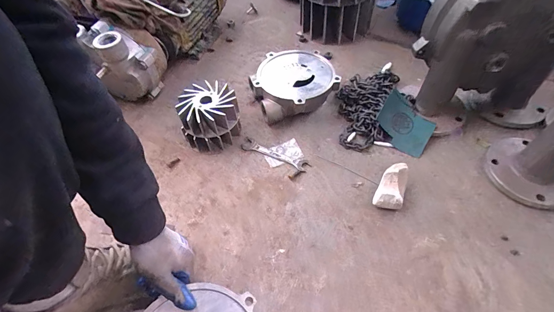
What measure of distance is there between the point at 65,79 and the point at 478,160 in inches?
29.98

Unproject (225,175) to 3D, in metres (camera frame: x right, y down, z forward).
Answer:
(-0.117, 0.044, 0.676)

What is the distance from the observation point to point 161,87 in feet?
2.745

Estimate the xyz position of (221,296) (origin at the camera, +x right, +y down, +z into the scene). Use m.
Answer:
(-0.087, 0.219, 0.466)

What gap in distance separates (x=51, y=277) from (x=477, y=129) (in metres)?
0.878

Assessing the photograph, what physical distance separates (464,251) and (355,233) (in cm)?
20.0

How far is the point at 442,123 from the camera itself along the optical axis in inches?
28.18

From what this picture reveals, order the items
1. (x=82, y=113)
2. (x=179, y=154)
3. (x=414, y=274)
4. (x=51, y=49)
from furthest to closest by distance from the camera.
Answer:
1. (x=179, y=154)
2. (x=414, y=274)
3. (x=82, y=113)
4. (x=51, y=49)

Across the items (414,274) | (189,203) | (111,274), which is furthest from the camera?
(189,203)

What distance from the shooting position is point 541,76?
26.16 inches

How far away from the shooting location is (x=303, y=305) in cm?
51.3

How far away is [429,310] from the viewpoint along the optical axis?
0.501 m

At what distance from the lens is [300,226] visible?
1.950 ft

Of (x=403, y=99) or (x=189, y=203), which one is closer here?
(x=189, y=203)

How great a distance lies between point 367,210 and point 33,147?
53.9cm

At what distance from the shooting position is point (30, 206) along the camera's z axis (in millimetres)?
280

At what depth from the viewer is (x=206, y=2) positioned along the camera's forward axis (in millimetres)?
885

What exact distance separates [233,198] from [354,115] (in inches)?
13.92

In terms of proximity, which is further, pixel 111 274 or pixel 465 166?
pixel 465 166

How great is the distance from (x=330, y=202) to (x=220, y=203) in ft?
0.763

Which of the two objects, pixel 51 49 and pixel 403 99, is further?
pixel 403 99

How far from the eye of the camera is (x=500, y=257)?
546mm

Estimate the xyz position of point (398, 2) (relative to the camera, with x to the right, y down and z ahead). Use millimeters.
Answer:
(406, -510, 993)
